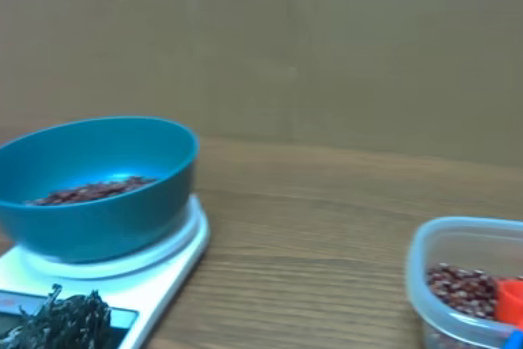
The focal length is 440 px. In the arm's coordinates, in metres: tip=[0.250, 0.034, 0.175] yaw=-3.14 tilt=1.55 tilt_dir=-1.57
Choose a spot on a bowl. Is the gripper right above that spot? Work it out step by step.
Bowl: at (86, 187)
Going straight down, the gripper lands: below the picture
Error right in the picture ≈ -0.228 m
Error up in the picture ≈ 0.292 m
Picture right, in the arm's axes = (cos(yaw), sin(yaw)) = (cos(-3.14), sin(-3.14)) = (-1.000, -0.002)
Picture up, in the arm's axes = (-sin(yaw), cos(yaw)) = (0.002, -1.000)
Move = error right × picture right + error up × picture up = -0.228 × (-1.000, -0.002) + 0.292 × (0.002, -1.000) = (0.229, -0.292) m
New position = tip + move = (0.250, 0.034) + (0.229, -0.292) = (0.479, -0.258) m
Distance to move = √(0.229² + (-0.292)²) = 0.371 m
Lined up (within 0.02 m)? 0.371 ≥ 0.02, so no
